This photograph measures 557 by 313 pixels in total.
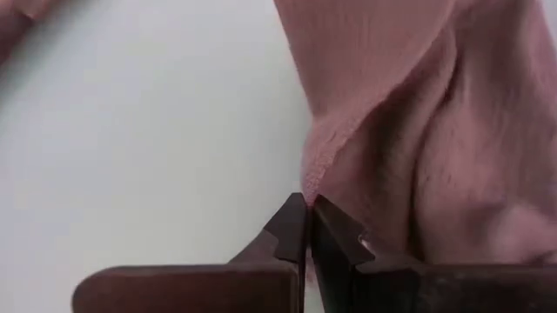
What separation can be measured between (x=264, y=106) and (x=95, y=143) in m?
0.158

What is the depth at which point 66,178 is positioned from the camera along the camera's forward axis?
0.802 feet

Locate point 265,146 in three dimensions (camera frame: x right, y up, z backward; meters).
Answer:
(-0.015, 0.011, -0.257)

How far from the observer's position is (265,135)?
10.24 inches

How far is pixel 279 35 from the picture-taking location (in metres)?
0.294

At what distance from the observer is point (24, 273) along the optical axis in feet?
0.724

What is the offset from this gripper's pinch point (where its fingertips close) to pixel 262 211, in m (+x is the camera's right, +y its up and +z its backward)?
(-0.026, -0.026, -0.129)

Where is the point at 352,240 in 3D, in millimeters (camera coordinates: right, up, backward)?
(17, -20, -69)

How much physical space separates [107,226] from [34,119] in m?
0.131

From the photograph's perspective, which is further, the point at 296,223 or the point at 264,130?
the point at 264,130

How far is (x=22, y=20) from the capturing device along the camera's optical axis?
0.926ft

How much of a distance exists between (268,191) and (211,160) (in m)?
0.059

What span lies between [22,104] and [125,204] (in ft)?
0.491

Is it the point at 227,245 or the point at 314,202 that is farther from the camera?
the point at 227,245

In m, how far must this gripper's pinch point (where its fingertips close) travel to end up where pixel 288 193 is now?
0.135

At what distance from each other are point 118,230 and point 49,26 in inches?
9.22

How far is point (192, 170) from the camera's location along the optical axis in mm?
249

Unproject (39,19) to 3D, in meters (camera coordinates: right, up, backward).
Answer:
(-0.249, 0.144, -0.288)

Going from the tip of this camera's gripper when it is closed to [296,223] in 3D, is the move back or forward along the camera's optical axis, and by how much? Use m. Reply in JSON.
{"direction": "back", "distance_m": 0.031}

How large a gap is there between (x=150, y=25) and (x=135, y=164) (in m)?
0.155

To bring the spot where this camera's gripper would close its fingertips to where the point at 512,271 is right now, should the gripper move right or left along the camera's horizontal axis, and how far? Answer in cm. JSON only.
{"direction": "right", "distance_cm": 1.9}

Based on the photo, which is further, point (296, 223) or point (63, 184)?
point (63, 184)

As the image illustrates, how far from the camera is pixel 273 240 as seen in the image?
69 mm

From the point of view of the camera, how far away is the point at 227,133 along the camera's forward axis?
0.260 meters

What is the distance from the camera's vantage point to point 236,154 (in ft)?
0.833
